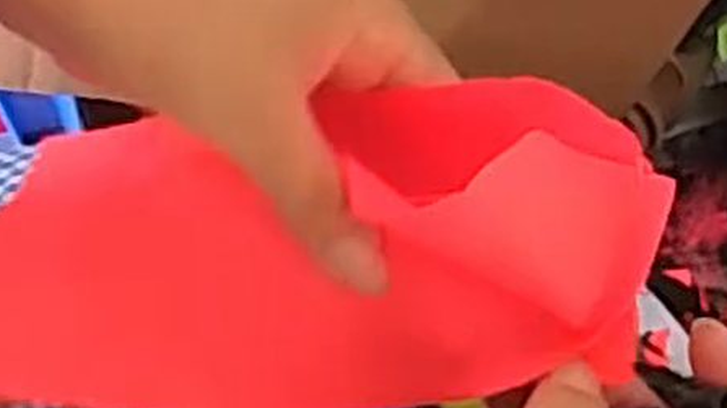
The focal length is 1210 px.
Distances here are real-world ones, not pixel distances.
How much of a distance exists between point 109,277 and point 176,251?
0.068 feet

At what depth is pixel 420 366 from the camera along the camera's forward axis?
333 mm

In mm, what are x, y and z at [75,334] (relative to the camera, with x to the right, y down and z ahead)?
(-82, 37, 339)

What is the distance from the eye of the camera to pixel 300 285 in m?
0.340

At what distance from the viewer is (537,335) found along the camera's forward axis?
32.2 cm

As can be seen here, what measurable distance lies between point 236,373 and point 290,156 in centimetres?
6.8

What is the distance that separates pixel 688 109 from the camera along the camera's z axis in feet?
3.157

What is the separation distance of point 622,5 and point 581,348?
228mm

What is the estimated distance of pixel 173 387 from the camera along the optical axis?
336 millimetres

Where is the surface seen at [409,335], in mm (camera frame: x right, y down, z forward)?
(12, 36, 333)

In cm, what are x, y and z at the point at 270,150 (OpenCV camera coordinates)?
(-2.4, -1.4, 30.8)

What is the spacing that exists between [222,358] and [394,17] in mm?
106

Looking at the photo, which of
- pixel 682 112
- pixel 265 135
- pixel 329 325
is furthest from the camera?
pixel 682 112

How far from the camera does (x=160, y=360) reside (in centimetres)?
33.8

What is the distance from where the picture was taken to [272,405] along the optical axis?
339mm

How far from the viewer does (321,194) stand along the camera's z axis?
0.318 m

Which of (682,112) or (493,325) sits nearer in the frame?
(493,325)

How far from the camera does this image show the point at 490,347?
32.7 centimetres

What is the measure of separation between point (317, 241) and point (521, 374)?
6.5cm

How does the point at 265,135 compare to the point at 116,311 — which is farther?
the point at 116,311

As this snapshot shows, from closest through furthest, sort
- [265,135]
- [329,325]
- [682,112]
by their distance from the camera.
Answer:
1. [265,135]
2. [329,325]
3. [682,112]

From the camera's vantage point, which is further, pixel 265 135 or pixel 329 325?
pixel 329 325

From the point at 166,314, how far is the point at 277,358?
3.4cm
